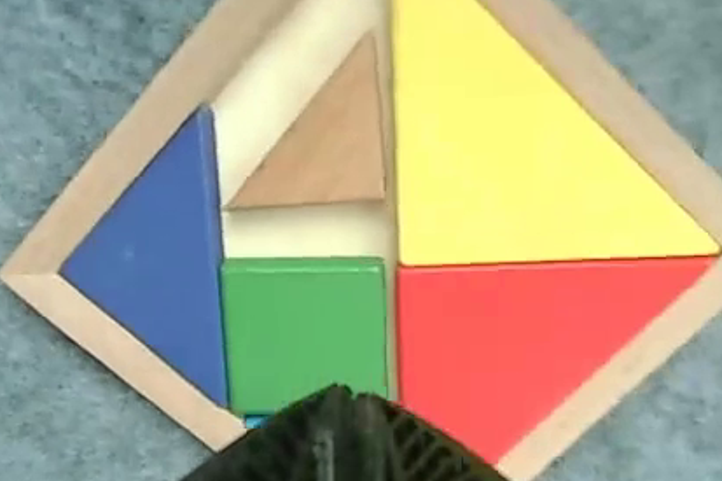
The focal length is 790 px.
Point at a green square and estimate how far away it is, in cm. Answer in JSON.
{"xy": [303, 317], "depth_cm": 17.1}
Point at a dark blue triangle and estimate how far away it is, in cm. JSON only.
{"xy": [147, 261], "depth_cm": 17.0}
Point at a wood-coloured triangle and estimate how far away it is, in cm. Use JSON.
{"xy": [326, 160], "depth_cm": 16.2}
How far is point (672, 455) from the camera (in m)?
0.189
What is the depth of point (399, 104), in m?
0.158
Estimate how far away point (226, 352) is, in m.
0.175
